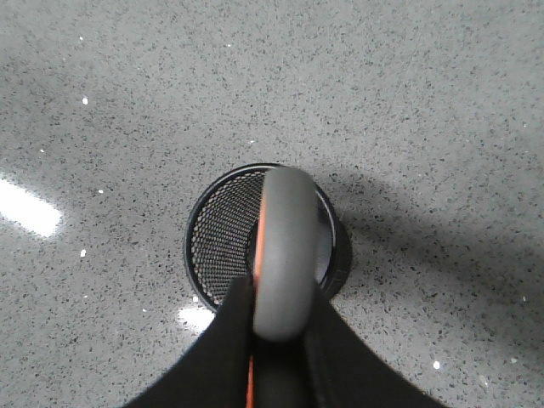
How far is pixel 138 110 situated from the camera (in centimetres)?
38.6

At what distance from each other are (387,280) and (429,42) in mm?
188

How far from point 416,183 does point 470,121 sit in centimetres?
6.0

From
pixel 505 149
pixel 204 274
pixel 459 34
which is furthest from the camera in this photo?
pixel 459 34

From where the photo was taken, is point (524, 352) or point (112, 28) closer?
point (524, 352)

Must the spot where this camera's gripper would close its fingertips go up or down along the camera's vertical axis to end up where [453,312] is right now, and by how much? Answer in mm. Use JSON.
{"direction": "down", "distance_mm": 47}

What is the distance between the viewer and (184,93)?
1.239 ft

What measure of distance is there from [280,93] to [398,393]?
0.313 m

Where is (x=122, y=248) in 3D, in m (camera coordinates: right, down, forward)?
(-0.131, 0.046, 0.359)

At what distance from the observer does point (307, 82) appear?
34.9 centimetres

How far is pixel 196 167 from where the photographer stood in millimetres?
357

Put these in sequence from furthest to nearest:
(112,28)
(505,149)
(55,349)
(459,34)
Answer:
(112,28) → (55,349) → (459,34) → (505,149)

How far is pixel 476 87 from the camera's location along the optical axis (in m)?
0.311

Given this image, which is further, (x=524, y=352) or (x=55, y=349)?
(x=55, y=349)

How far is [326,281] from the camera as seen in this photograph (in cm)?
21.3

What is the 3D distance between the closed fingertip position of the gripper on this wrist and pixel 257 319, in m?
0.036

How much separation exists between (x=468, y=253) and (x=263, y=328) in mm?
247

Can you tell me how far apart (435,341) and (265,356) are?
0.233 metres

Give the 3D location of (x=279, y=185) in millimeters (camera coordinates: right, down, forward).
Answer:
(1, -2, 85)

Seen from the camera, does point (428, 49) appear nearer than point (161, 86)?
Yes

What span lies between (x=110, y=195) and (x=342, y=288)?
21.9 centimetres

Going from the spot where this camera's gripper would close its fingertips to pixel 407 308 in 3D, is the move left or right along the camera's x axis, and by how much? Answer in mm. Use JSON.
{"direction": "right", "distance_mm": 91}

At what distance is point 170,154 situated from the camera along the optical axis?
0.367 m

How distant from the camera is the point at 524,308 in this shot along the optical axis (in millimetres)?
272

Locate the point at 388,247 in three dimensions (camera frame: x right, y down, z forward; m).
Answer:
(0.082, 0.038, 0.303)

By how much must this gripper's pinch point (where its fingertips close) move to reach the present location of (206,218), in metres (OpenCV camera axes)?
(-0.042, -0.018, 0.130)

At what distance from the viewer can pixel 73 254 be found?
1.215ft
